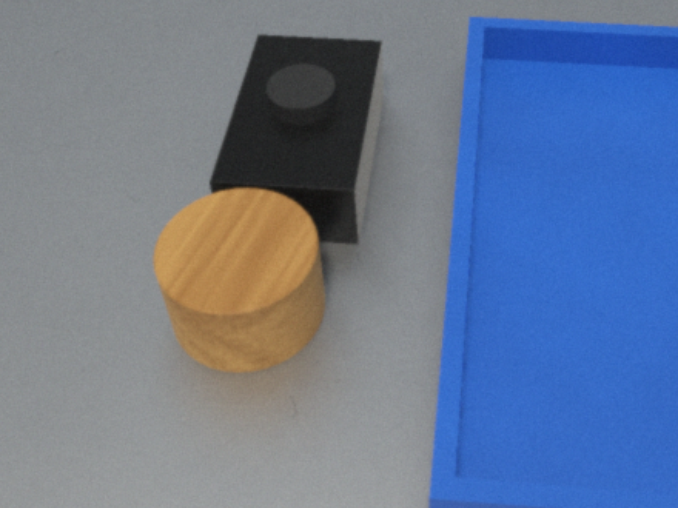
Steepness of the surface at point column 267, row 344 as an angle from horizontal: 90 deg
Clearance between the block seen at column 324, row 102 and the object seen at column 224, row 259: 5 mm
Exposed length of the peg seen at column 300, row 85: 8 mm
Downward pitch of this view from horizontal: 51 deg
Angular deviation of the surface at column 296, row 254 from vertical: 90 deg
